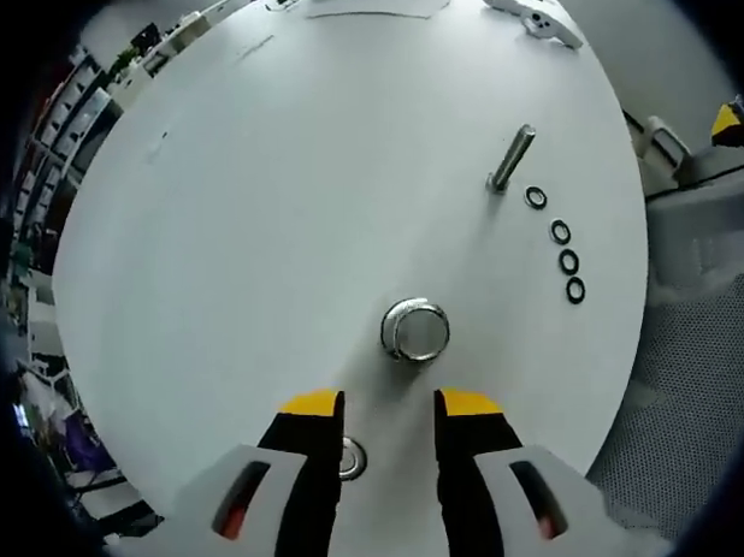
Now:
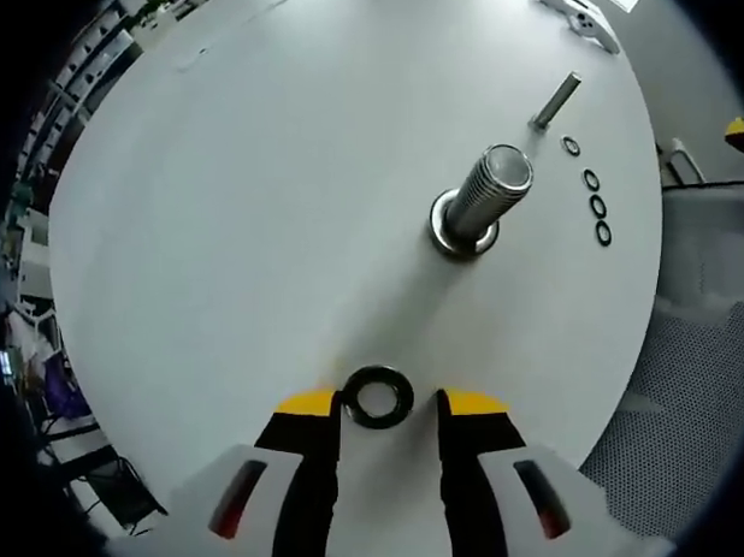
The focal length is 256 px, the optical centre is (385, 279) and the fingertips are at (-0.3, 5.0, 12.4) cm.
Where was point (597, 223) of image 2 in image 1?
[569, 280]
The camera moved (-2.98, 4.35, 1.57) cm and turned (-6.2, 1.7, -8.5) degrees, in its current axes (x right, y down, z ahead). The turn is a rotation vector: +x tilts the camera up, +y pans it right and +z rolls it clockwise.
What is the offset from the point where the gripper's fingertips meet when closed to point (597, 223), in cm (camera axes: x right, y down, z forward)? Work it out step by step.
In image 1: (569, 280)
Lens distortion: too large to triangulate
Depth by eye ~ 13.5 cm
Right of the camera ~ 15.5 cm
Down from the camera ~ -4.1 cm
From the fingertips = (right, down, depth) - fingertips = (15.5, -4.1, 13.5) - (-0.3, 5.0, 12.4) = (15.8, -9.1, 1.1) cm
Between the fingers? no
